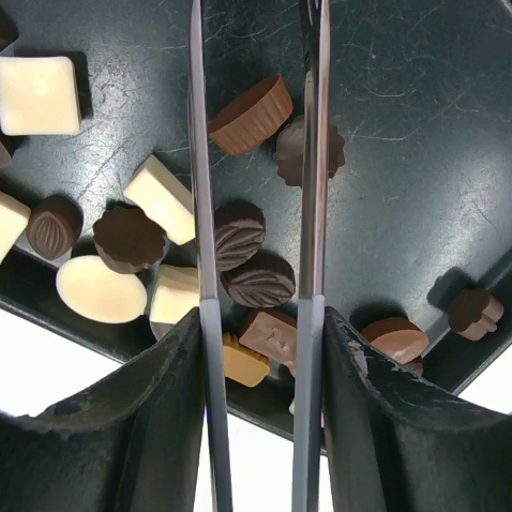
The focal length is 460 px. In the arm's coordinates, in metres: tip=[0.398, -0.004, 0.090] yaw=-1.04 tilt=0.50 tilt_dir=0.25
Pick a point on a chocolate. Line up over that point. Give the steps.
Chocolate: pixel (238, 216)
Where the gripper would land: (244, 243)
Offset right in the image ≈ -0.001 m
Offset up in the image ≈ 0.011 m
Image right, in the arm's axes = (cos(yaw), sin(yaw)) = (cos(-1.04), sin(-1.04)) = (0.506, -0.862)
Image up, in the arm's axes = (-sin(yaw), cos(yaw)) = (0.862, 0.506)
Move = offset right × image right + offset up × image up = -0.001 × (0.506, -0.862) + 0.011 × (0.862, 0.506) = (0.009, 0.006) m
Goal = tip + move = (0.398, -0.004) + (0.009, 0.006) = (0.407, 0.002) m
Length of the move = √(0.009² + 0.006²) = 0.011 m
Lined up before moving (within 0.02 m)? 0.011 < 0.02, so yes
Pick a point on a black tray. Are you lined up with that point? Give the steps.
Black tray: pixel (507, 116)
Where the gripper would land: (244, 243)
Offset right in the image ≈ 0.126 m
Offset up in the image ≈ 0.050 m
Image right, in the arm's axes = (cos(yaw), sin(yaw)) = (cos(-1.04), sin(-1.04)) = (0.506, -0.862)
Image up, in the arm's axes = (-sin(yaw), cos(yaw)) = (0.862, 0.506)
Move = offset right × image right + offset up × image up = 0.126 × (0.506, -0.862) + 0.050 × (0.862, 0.506) = (0.107, -0.083) m
Goal = tip + move = (0.398, -0.004) + (0.107, -0.083) = (0.505, -0.087) m
Length of the move = √(0.107² + (-0.083)²) = 0.135 m
Lined up (within 0.02 m)? 0.135 ≥ 0.02, so no
